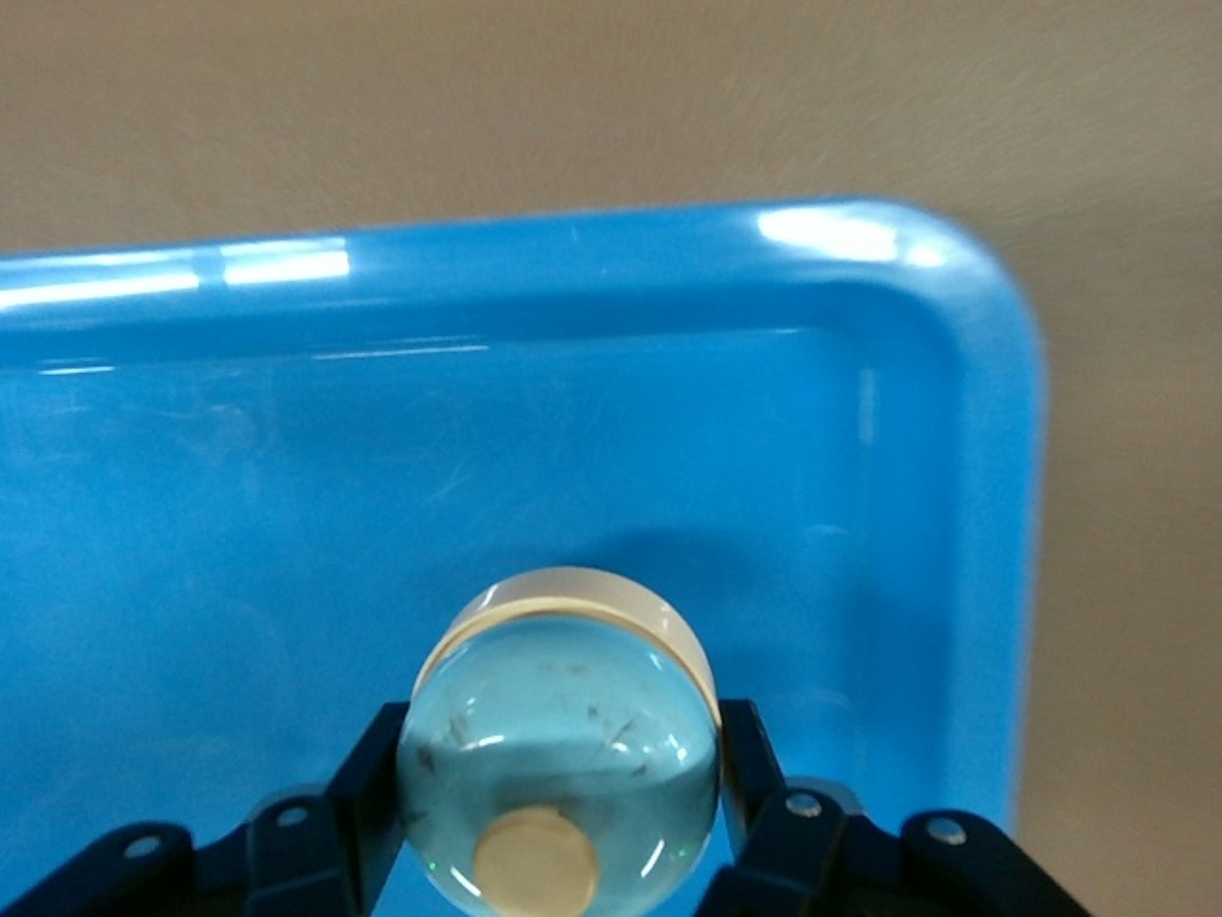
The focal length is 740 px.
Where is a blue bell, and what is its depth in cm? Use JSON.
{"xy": [564, 738], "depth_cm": 11.6}
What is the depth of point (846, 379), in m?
0.164
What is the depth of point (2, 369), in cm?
17.8
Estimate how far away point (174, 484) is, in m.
0.183
